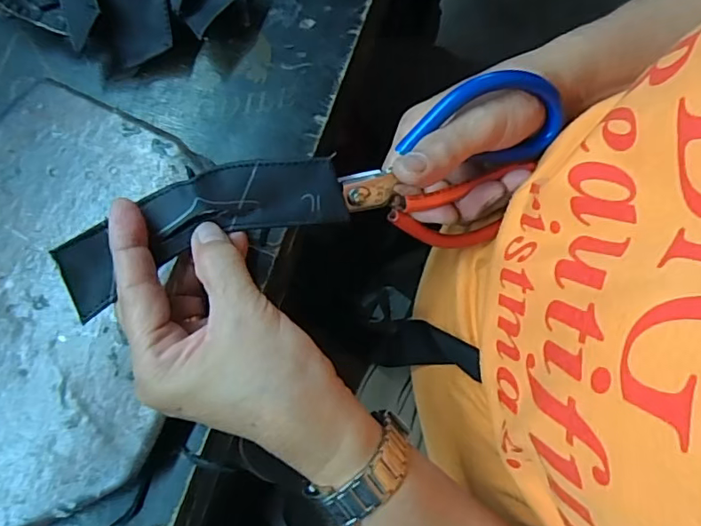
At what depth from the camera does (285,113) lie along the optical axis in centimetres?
32.8

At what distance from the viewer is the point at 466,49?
1.101 m

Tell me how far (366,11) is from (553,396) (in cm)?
27.0

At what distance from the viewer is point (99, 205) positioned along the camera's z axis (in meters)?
0.295

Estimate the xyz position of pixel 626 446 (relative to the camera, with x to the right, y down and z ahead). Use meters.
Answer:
(0.091, 0.061, 0.169)

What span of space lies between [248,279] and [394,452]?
0.102m

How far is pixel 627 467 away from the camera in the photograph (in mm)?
169

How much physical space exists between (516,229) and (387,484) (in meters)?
0.144

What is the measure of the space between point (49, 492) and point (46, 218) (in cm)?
14.7

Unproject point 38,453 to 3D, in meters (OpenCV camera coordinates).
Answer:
(-0.161, 0.099, 0.265)

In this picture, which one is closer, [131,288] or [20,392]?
[131,288]

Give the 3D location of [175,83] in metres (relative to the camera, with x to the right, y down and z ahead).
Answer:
(-0.113, -0.116, 0.331)

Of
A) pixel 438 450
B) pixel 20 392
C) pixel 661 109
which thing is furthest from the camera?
pixel 438 450

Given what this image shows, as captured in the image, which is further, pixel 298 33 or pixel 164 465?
pixel 298 33

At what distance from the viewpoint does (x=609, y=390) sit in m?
0.177

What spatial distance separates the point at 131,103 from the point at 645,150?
0.293 m

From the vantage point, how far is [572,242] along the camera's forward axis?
23.4 centimetres

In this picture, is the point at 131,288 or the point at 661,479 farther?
the point at 131,288

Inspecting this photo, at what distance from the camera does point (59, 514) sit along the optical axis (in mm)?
258

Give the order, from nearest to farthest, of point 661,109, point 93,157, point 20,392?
point 661,109, point 20,392, point 93,157

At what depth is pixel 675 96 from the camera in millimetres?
199

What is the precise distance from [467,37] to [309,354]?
106.7cm

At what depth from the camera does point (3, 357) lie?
27.4 centimetres
